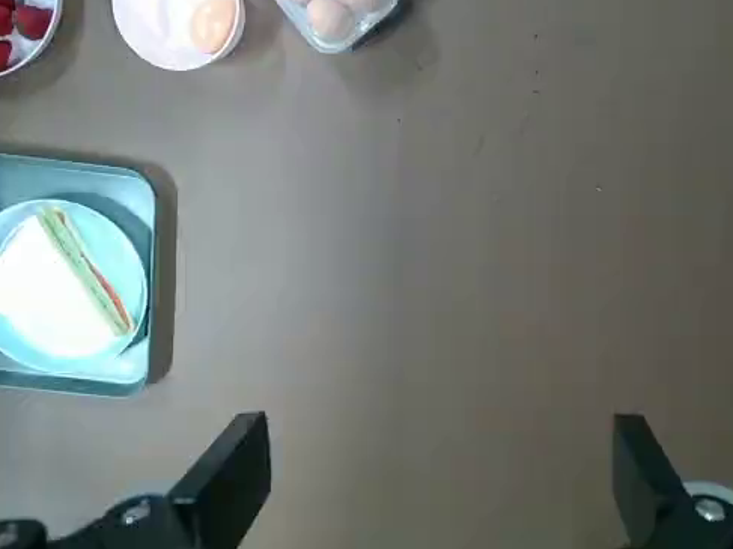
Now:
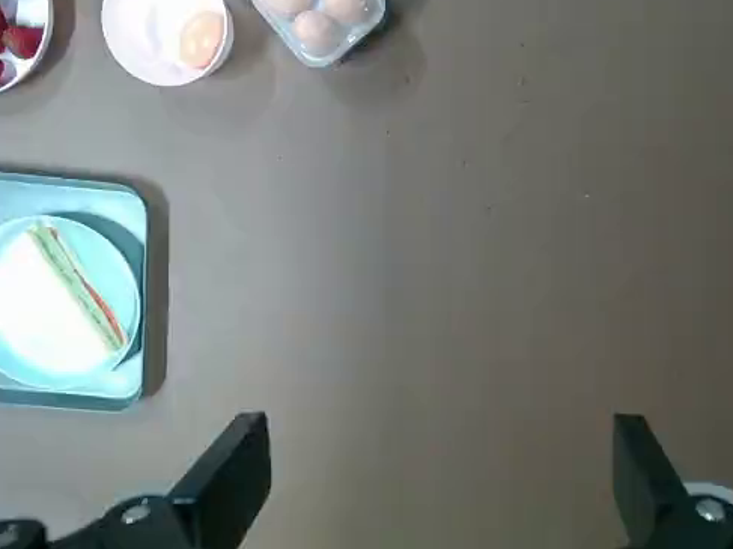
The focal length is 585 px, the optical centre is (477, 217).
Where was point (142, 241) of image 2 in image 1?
[150, 226]
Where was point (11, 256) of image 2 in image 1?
[19, 239]
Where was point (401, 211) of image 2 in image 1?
[410, 201]
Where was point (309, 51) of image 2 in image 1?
[321, 37]
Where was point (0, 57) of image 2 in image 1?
[9, 38]
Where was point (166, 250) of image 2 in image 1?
[174, 236]
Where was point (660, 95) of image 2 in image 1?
[674, 88]
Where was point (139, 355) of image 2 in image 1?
[145, 341]
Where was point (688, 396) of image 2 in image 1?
[695, 392]
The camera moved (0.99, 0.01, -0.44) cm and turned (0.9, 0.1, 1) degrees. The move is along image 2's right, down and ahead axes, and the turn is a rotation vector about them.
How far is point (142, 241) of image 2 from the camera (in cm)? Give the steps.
Match in image 1: (150, 226)
Lens distortion: small
Corrected for the turn = (150, 226) rotated by (-0.9, -0.1, -1) degrees = (149, 241)
Disparity in x = 149 − 142 = 7 px, too small to triangulate
Depth by eye ≈ 61.5 cm
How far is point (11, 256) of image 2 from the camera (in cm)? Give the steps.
Match in image 1: (19, 239)
Lens distortion: small
Corrected for the turn = (19, 239) rotated by (-0.9, -0.1, -1) degrees = (18, 256)
Disparity in x = 18 − 11 = 7 px, too small to triangulate
Depth by eye ≈ 60.0 cm
